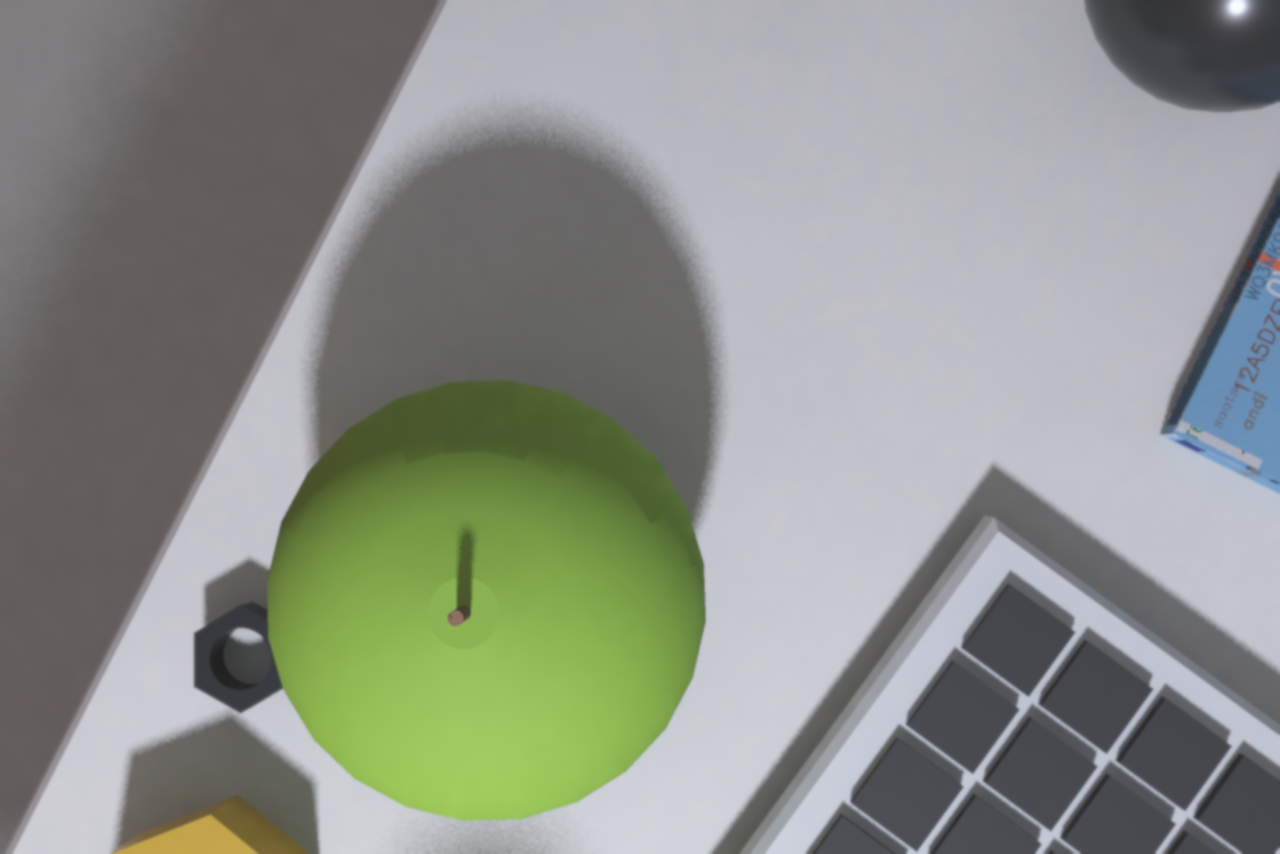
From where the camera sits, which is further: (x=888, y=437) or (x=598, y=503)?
(x=888, y=437)

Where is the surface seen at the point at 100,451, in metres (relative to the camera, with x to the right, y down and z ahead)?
(-0.383, 0.017, 1.097)

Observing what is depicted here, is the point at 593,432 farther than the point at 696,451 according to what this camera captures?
No

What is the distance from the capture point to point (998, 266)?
328mm

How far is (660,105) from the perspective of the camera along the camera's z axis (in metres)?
0.330

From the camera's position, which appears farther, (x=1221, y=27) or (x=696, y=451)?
(x=696, y=451)

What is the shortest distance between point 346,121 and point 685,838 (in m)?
0.866

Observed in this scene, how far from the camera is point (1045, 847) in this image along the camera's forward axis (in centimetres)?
30.9

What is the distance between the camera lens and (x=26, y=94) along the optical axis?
110.8 cm

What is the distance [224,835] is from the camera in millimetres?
305

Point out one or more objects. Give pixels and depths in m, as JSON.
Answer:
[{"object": "nut", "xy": [214, 664], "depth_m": 0.320}]

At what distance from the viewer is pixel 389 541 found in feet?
0.836

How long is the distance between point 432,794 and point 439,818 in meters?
0.064

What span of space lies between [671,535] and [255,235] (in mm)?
890

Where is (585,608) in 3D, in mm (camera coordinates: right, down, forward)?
(-9, 30, 255)

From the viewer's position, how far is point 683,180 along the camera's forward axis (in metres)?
0.330

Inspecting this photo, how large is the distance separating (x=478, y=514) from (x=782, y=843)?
0.104m

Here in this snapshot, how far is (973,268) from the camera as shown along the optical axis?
0.328 meters
